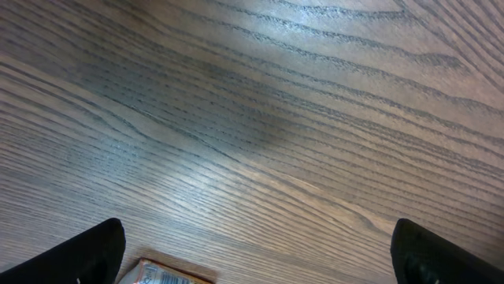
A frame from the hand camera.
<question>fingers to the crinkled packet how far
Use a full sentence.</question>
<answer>The Euclidean distance from the gripper fingertips to the crinkled packet is 15.6 cm.</answer>
